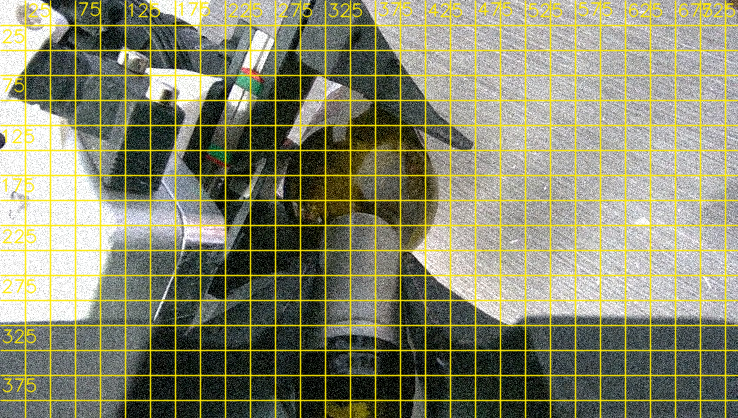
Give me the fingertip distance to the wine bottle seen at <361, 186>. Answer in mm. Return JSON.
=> {"result_mm": 29}
